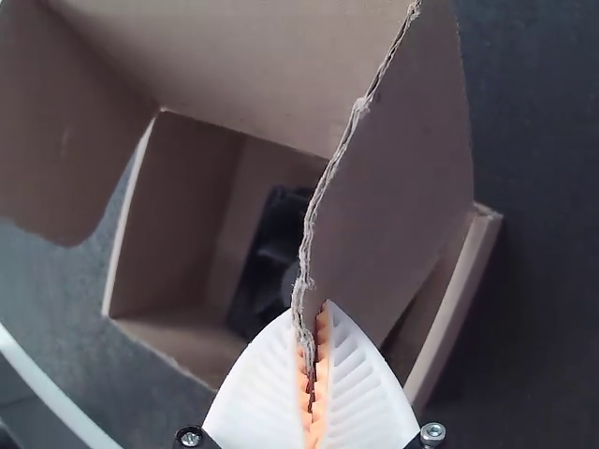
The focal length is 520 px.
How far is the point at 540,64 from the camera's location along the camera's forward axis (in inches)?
9.73

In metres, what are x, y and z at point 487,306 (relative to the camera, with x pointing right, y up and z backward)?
(0.099, -0.039, -0.266)

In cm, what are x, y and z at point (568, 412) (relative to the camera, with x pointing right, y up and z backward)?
(15.1, -10.2, -24.3)

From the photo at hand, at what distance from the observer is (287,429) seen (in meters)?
0.11

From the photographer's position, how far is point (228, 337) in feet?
1.00

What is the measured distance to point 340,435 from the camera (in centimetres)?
10.3

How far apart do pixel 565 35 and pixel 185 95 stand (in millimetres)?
212

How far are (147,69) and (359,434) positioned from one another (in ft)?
0.58

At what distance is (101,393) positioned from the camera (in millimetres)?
413

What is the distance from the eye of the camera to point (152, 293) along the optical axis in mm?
297

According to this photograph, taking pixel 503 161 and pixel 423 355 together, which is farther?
pixel 503 161

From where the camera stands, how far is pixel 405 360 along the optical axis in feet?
0.94

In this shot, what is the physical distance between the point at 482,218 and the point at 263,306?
153 mm

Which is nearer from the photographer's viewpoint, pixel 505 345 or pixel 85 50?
pixel 85 50

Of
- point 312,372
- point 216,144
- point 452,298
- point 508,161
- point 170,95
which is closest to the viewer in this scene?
point 312,372

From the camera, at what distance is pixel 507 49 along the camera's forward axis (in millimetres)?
255

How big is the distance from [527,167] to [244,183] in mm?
176

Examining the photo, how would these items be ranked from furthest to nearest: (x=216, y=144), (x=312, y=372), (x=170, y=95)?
(x=216, y=144), (x=170, y=95), (x=312, y=372)

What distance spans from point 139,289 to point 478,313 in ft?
0.63

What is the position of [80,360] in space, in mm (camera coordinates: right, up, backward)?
(-209, -116, -423)

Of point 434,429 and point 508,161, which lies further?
point 508,161

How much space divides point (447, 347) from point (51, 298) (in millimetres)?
366

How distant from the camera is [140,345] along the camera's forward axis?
0.38 m
